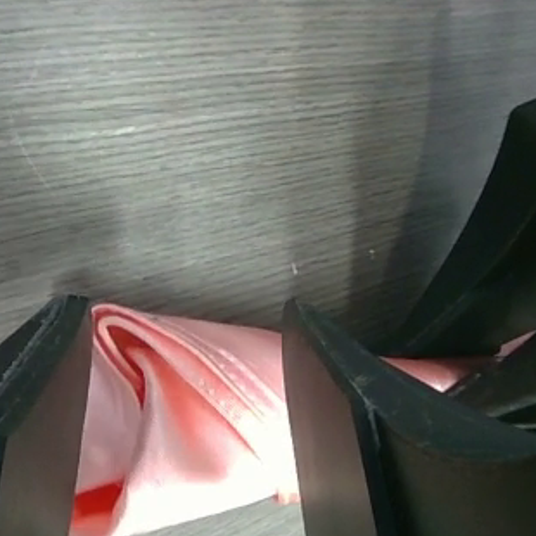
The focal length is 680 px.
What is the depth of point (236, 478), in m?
0.172
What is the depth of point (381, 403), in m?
0.087
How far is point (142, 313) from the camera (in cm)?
17.5
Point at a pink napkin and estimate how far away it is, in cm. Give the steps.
Pixel: (185, 427)
Edges: (182, 522), (202, 322)
Size in pixels = sqrt((202 - 182)^2 + (522 - 322)^2) = 201 px
True size: about 5.1 cm
Depth = focal length * true size / size in pixels = 680 * 5.1 / 201 = 17.3 cm
